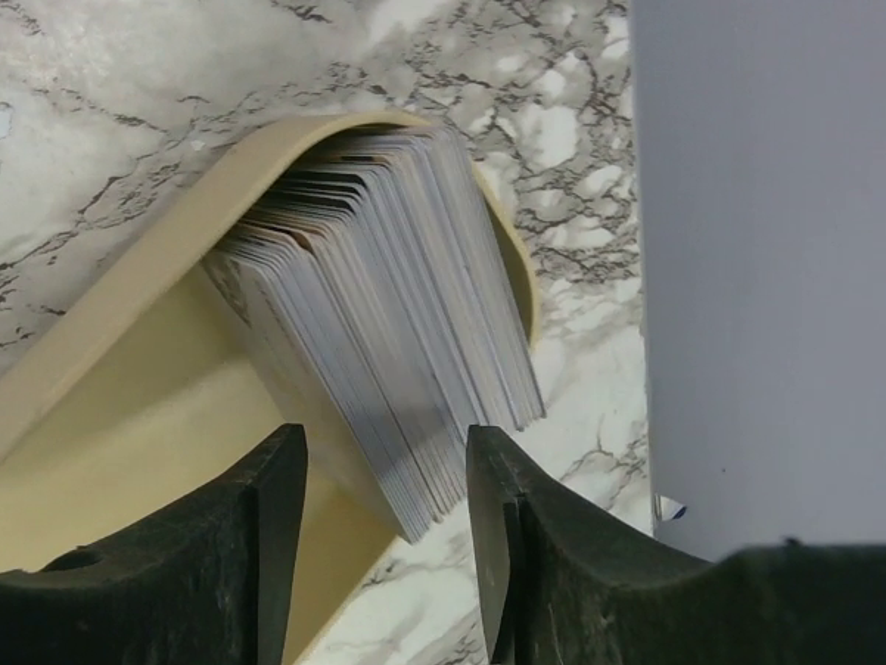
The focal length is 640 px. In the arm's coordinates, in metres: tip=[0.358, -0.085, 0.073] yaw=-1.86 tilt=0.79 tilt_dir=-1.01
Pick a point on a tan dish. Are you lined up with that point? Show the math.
Tan dish: at (128, 409)
Spot straight below the gripper: (380, 432)
Error right in the picture ~ -0.046 m
Error up in the picture ~ -0.003 m
Picture right, in the arm's axes = (cos(yaw), sin(yaw)) = (cos(-1.86), sin(-1.86)) = (-0.285, -0.958)
Picture up, in the arm's axes = (-sin(yaw), cos(yaw)) = (0.958, -0.285)
Move = error right * picture right + error up * picture up = -0.046 * (-0.285, -0.958) + (-0.003) * (0.958, -0.285) = (0.010, 0.045) m
Goal = tip + move = (0.358, -0.085) + (0.010, 0.045) = (0.368, -0.040) m
Distance to move = sqrt(0.010**2 + 0.045**2) = 0.046 m
Lined up (within 0.02 m)? 0.046 >= 0.02, so no
